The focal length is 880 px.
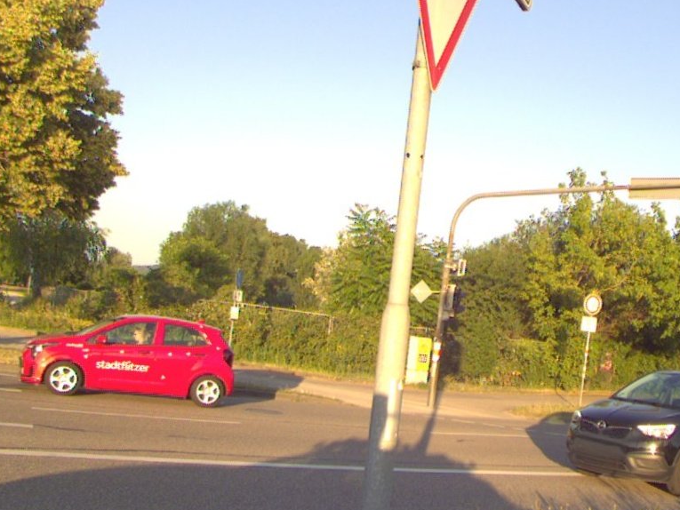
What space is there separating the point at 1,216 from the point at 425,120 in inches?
723

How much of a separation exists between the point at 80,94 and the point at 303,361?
12.7m

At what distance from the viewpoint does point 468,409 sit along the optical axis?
23.0 meters

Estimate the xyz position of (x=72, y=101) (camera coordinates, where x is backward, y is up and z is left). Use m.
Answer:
(-20.17, 3.16, 5.76)

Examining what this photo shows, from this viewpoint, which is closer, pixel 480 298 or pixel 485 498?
pixel 485 498

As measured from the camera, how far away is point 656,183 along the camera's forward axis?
19242mm

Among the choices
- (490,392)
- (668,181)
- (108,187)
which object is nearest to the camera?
(668,181)

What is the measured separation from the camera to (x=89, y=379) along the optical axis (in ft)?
49.3

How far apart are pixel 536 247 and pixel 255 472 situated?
989 inches

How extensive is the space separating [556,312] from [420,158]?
33.2 metres

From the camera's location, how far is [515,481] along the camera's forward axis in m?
10.6

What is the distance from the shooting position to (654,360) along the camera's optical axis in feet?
131

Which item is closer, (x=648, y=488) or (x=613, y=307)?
(x=648, y=488)

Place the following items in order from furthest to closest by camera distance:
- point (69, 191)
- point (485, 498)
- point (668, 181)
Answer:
point (69, 191), point (668, 181), point (485, 498)

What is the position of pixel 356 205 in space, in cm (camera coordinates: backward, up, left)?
(-3329, 173, -67)

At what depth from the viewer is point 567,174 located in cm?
3302

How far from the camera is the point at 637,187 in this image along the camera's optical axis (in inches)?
765

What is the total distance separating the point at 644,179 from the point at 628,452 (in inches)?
397

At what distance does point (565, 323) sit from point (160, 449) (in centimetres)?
2572

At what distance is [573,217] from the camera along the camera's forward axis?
32441 mm

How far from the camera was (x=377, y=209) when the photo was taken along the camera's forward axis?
33.2m

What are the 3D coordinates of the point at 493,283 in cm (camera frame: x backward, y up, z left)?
(-3199, -101, -569)

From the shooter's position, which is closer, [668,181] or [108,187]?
[668,181]
